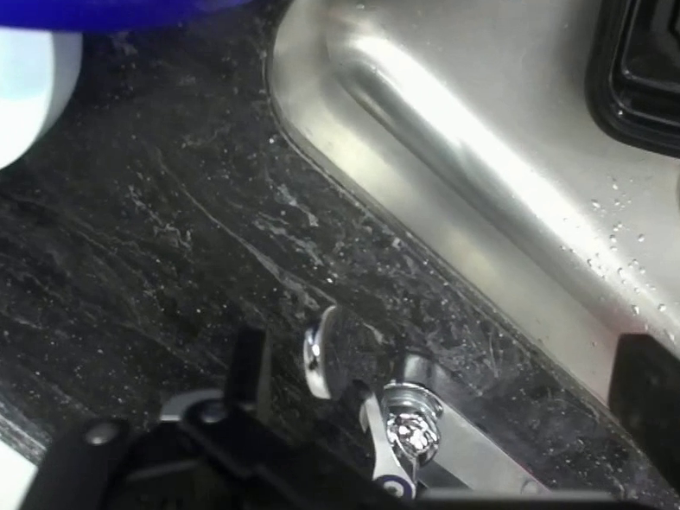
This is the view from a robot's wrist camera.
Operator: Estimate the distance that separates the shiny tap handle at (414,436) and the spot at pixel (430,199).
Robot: 12 cm
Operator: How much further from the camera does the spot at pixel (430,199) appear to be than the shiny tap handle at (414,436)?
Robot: 6 cm
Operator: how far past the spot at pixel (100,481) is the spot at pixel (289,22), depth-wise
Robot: 18 cm
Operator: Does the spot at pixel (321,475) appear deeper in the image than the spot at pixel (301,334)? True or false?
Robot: False
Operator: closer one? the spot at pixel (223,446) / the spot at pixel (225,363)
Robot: The spot at pixel (223,446)
